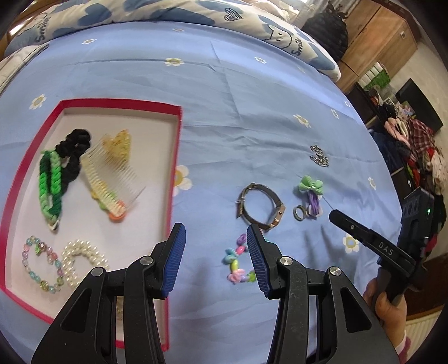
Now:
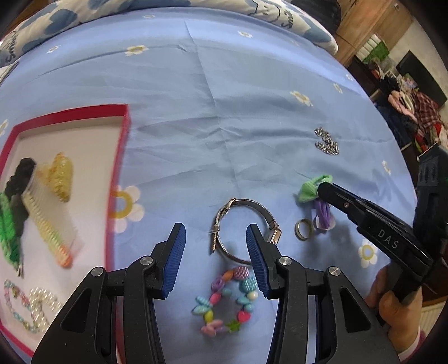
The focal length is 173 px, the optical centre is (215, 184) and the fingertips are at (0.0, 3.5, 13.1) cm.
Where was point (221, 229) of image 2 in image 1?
[245, 200]
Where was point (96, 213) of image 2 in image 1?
[154, 180]
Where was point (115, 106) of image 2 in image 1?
[170, 106]
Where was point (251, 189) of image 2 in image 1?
[264, 180]
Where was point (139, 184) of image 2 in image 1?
[187, 165]
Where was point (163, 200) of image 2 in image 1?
[204, 178]
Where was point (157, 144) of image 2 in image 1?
[198, 140]
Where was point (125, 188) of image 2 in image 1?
[177, 166]
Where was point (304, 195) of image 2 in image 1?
[300, 188]
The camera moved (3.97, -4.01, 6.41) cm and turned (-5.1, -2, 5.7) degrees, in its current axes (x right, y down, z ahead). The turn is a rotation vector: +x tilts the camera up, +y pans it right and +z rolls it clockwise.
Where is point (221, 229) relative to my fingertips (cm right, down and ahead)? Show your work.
Same point in image 1: (245, 200)
Lens distortion: small
Without the rotation = (245, 200) rotated by (5.1, 2, -5.7) degrees = (252, 181)
Shift in y = 181 - 229 = -48 px
Pixels from centre = 181 - 184 = -3 px
Depth = (focal length * move down - pixels from centre * move ahead) / shift = (173 * (-4.01) - (-3) * 6.41) / (-48) = (-693.73 - (-19.23)) / (-48) = -674.5 / (-48) = 14.1 cm
Right of the camera = (x - centre x) * depth / focal length = (221 - 215) * 14.1 / 173 = 0.5 cm
Down from the camera = (y - centre y) * depth / focal length = (229 - 184) * 14.1 / 173 = 3.7 cm
From the fingertips = (right, down, depth) - fingertips = (0.5, 3.7, 14.1) - (0.0, 3.5, 13.1) = (0.5, 0.2, 1.0) cm
If I closed now, would that point be between the fingertips? maybe
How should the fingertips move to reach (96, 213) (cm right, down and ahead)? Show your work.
Same point in image 1: (154, 180)
Lens distortion: too large to triangulate
Depth by eye: about 12.6 cm
Right of the camera: about -10.6 cm
Down from the camera: about 2.6 cm
From the fingertips = (right, down, depth) - fingertips = (-10.6, 2.6, 12.6) - (0.0, 3.5, 13.1) = (-10.6, -0.9, -0.5) cm
If I closed now, would that point be between the fingertips? no
